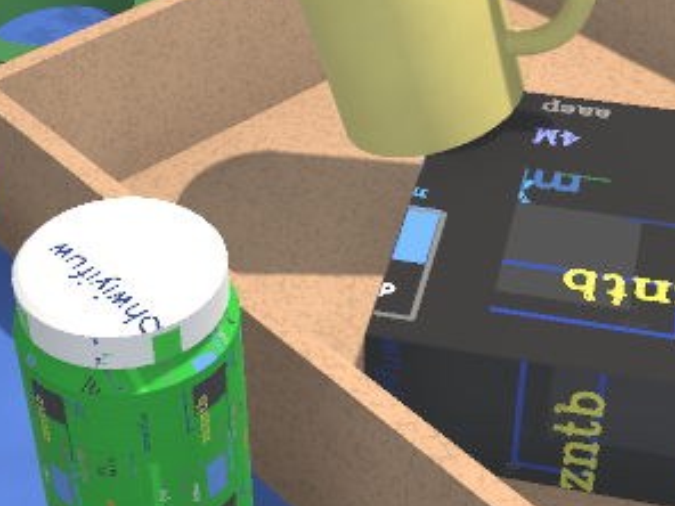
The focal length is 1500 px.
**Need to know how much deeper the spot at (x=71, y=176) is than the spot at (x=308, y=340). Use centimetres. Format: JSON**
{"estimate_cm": 6.8}

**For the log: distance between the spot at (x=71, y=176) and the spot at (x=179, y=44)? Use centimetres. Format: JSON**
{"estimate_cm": 11.8}

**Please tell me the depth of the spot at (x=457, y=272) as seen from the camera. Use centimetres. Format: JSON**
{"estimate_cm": 49.8}

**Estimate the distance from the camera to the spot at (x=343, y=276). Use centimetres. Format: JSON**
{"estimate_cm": 58.2}

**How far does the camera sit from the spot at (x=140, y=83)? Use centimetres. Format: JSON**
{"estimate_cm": 61.1}

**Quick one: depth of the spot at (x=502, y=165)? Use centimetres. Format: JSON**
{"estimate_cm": 54.3}

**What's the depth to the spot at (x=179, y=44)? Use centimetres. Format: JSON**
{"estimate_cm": 61.6}

